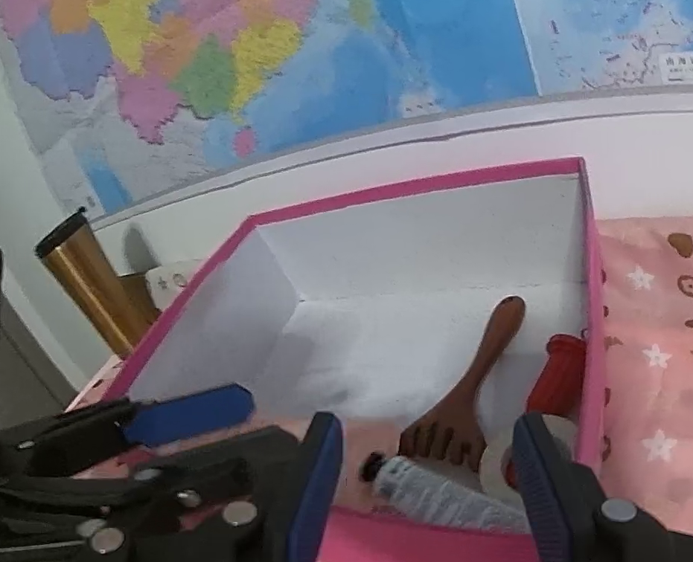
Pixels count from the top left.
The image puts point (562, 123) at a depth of 0.279 meters.
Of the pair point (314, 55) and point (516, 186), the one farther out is point (314, 55).
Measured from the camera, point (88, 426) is 0.162 meters away.
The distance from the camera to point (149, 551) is 0.070 meters.
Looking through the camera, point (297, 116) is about 0.380 meters away.
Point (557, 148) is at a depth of 0.292 meters.
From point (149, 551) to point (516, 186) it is 0.291 meters.
